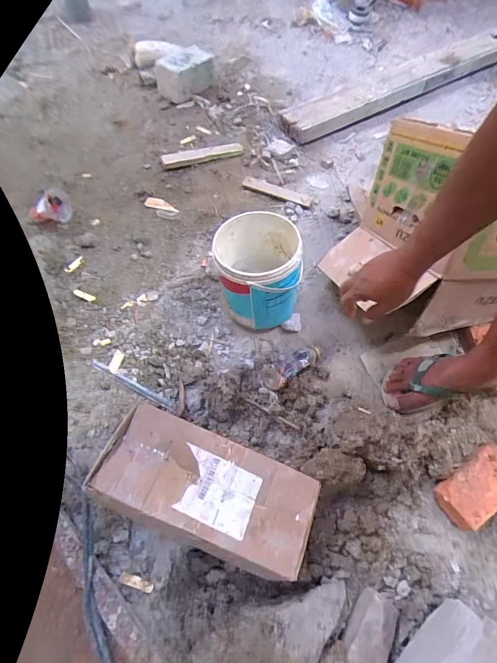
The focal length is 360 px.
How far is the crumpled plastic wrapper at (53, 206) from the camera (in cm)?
98.2
